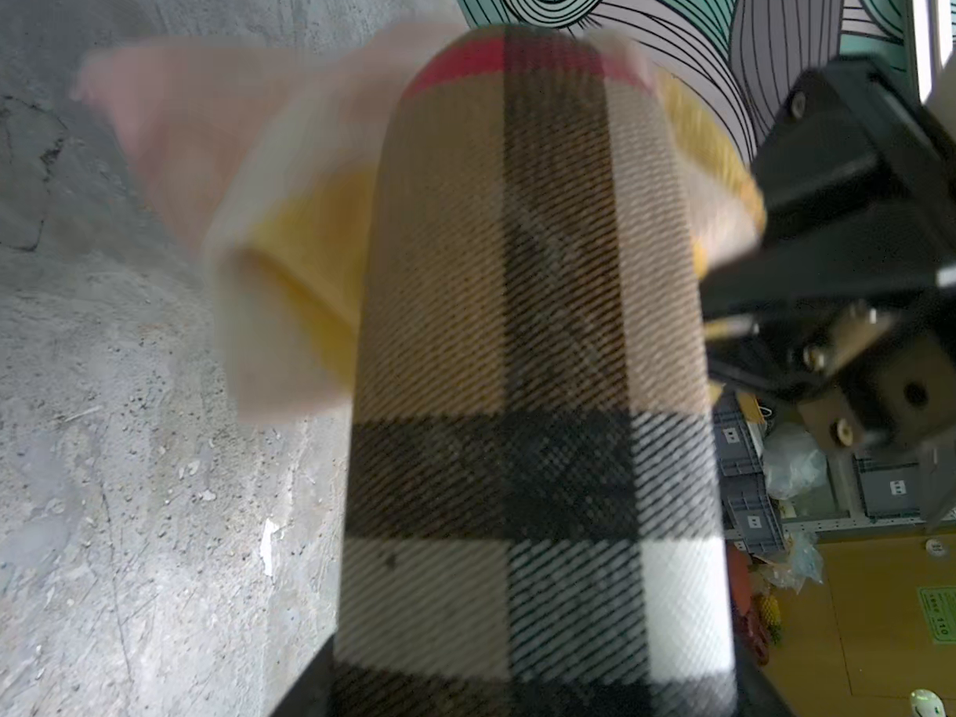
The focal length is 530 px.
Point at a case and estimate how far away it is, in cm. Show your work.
Location: (531, 360)
Edge pixels: (353, 419), (710, 419)
Apparent size = 710 - 353 = 357 px
Physical size ≈ 6.0 cm
Depth = focal length · physical size / apparent size = 530 · 6.0 / 357 = 8.9 cm
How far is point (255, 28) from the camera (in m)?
0.30
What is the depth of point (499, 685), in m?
0.07
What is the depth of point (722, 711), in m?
0.08
